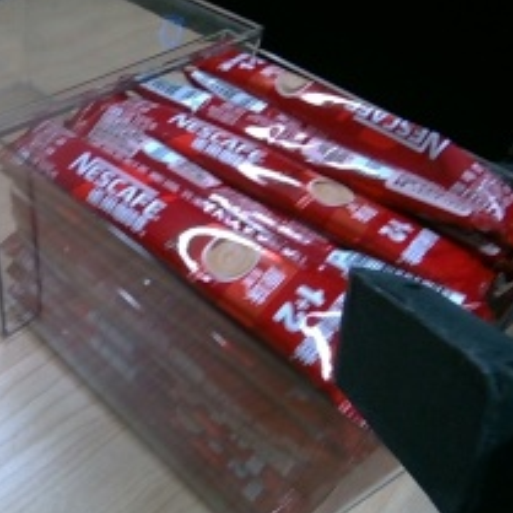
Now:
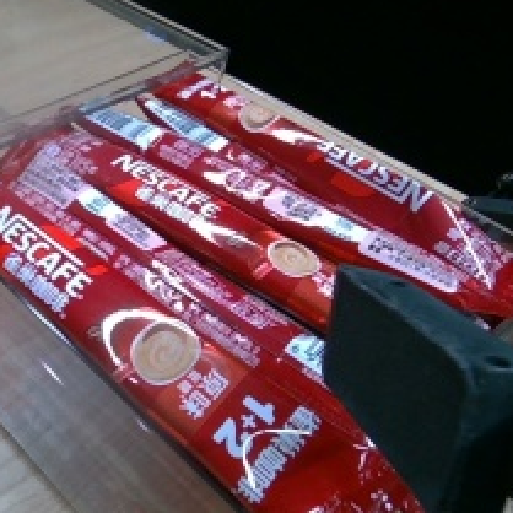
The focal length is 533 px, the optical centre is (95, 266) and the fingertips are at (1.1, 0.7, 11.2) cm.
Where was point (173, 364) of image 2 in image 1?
[238, 265]
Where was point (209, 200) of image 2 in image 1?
[256, 148]
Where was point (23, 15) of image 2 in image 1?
[63, 7]
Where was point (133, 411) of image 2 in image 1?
[206, 304]
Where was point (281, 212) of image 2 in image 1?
[317, 157]
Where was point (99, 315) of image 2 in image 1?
[174, 231]
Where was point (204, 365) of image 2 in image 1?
[264, 264]
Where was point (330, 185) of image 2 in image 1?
[358, 139]
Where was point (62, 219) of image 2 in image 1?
[132, 164]
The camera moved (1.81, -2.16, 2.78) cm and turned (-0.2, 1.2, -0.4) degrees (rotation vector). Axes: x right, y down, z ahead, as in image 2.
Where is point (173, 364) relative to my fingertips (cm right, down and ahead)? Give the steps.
Match in image 1: (238, 265)
Lens distortion: small
Corrected for the turn = (238, 265) rotated by (0.2, -1.2, 0.4) degrees = (226, 264)
Shift in y = 264 − 364 = -100 px
Pixels from centre = 264 − 266 = -2 px
Depth = (focal length × move down − pixels from centre × move ahead) / shift = (533 × (-2.16) − (-2) × 2.78) / (-100) = (-1151.28 − (-5.56)) / (-100) = -1145.72 / (-100) = 11.5 cm
Right of the camera = (x − centre x) × depth / focal length = (173 − 95) × 11.5 / 533 = 1.7 cm
Down from the camera = (y − centre y) × depth / focal length = (364 − 266) × 11.5 / 533 = 2.1 cm
From the fingertips = (right, down, depth) − fingertips = (1.7, 2.1, 11.5) − (1.1, 0.7, 11.2) = (0.6, 1.4, 0.3) cm
Would closing now pinch that exact spot? maybe
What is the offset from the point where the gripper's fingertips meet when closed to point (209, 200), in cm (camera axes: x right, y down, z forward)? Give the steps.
Match in image 1: (256, 148)
Lens distortion: small
Corrected for the turn = (256, 148) rotated by (0.2, -1.2, 0.4) degrees = (245, 148)
Shift in y = 148 − 200 = -52 px
Pixels from centre = 148 − 266 = -118 px
Depth = (focal length × move down − pixels from centre × move ahead) / shift = (533 × (-2.16) − (-118) × 2.78) / (-52) = (-1151.28 − (-328.04)) / (-52) = -823.24 / (-52) = 15.8 cm
Right of the camera = (x − centre x) × depth / focal length = (209 − 95) × 15.8 / 533 = 3.4 cm
Down from the camera = (y − centre y) × depth / focal length = (200 − 266) × 15.8 / 533 = -2.0 cm
From the fingertips = (right, down, depth) − fingertips = (3.4, -2.0, 15.8) − (1.1, 0.7, 11.2) = (2.3, -2.7, 4.6) cm
Would closing now pinch that exact spot? no
